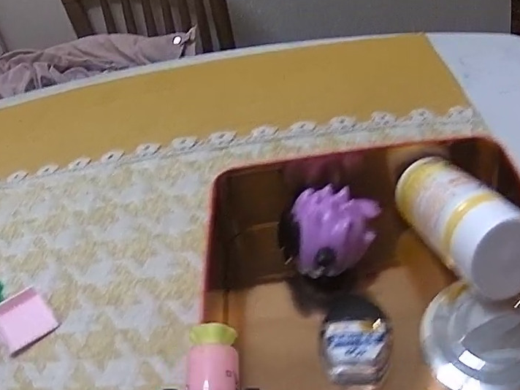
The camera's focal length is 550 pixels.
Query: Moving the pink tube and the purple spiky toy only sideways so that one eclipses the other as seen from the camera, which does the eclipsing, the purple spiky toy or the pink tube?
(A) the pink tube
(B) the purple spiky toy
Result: (A) the pink tube
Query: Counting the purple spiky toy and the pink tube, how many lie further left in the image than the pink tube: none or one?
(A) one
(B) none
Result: (B) none
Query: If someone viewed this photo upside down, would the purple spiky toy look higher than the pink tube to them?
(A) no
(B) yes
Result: (A) no
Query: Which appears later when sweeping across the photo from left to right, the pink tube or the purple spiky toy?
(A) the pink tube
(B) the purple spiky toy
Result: (B) the purple spiky toy
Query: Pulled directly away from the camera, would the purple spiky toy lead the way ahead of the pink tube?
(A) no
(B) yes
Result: (B) yes
